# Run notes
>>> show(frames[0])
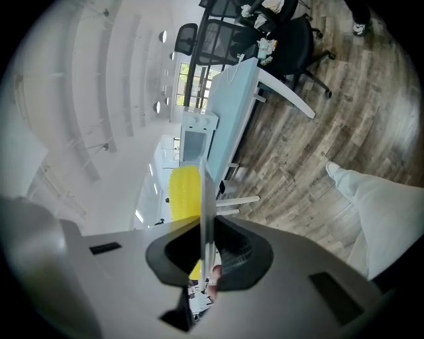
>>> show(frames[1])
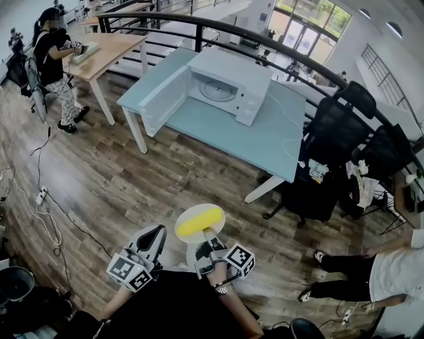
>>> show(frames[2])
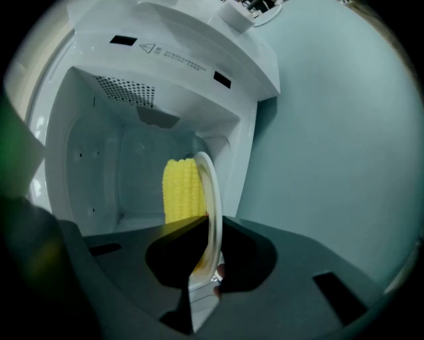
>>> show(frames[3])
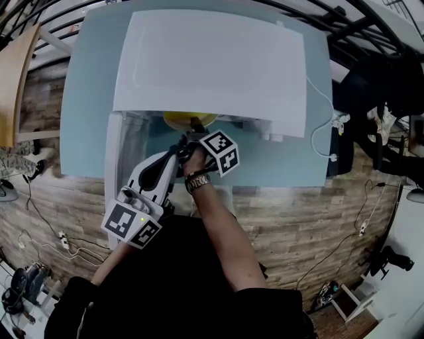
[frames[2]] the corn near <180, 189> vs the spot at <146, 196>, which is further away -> the spot at <146, 196>
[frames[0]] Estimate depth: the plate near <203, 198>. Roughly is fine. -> 9 cm
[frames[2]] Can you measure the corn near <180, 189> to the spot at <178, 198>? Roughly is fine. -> 1 cm
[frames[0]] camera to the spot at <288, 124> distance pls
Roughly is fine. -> 85 cm
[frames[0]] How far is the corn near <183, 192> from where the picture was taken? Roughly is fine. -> 11 cm
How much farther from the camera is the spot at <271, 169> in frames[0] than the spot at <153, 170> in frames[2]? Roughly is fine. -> 82 cm
